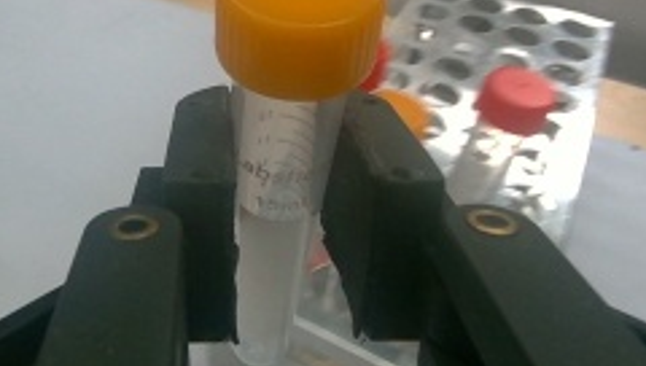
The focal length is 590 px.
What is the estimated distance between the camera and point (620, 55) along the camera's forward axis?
184.8 centimetres

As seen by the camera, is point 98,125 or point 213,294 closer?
point 213,294

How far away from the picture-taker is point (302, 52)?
6.1 cm

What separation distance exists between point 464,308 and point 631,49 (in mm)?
2064

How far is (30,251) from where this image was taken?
0.880 feet

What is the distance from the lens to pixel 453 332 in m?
0.077

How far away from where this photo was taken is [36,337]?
6.6cm

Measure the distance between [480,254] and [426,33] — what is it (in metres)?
0.255

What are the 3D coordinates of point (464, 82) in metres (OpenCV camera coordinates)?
(0.064, -0.047, 0.281)

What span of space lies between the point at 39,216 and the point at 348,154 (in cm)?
24.9

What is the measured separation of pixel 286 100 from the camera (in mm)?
67

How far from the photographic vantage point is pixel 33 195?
292 mm

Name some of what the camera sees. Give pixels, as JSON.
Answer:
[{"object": "clear tube", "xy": [278, 224]}]

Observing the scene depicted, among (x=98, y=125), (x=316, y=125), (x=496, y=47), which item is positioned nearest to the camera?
(x=316, y=125)

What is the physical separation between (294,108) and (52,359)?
3.7 centimetres

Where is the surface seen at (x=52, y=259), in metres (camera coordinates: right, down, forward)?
(-0.129, 0.037, 0.267)

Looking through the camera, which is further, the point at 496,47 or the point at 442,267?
the point at 496,47

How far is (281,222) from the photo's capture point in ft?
0.300
